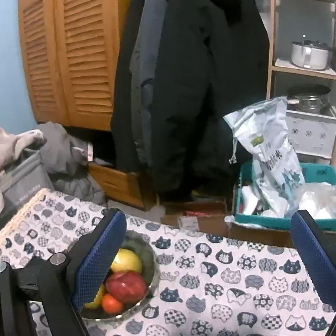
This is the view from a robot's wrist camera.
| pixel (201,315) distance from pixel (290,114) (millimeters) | 684 |
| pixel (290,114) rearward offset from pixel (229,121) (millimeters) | 106 |
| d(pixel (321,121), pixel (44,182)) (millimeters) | 1024 |
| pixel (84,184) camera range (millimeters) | 1121 |
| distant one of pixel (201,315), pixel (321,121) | pixel (321,121) |
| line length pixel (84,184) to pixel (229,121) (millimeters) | 821 |
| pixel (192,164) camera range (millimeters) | 824 |
